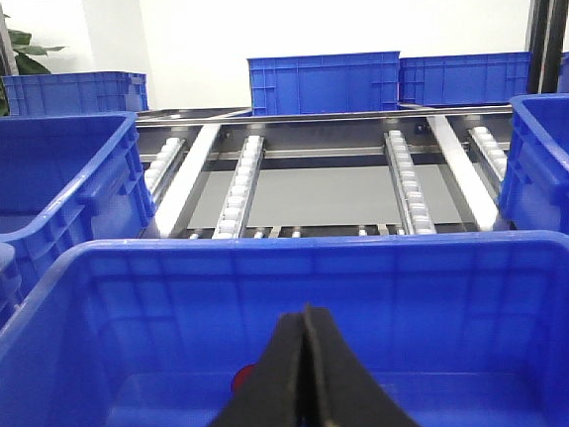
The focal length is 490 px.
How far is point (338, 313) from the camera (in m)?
0.447
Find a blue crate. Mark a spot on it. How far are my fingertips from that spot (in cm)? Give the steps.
Where the fingertips would meet: pixel (307, 348), depth ≈ 11.7 cm
Blue crate: pixel (338, 82), depth ≈ 140.0 cm
Ahead = object depth − fingertip depth = 140.0 − 11.7 = 128.3 cm
Right of the fingertips ≈ 12.4 cm
Down from the fingertips ≈ -41.0 cm
Total distance = √(ahead² + right² + down²) = √(128.3² + 12.4² + (-41.0)²) = 135.3 cm
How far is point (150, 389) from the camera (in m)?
0.486
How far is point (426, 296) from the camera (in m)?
0.432
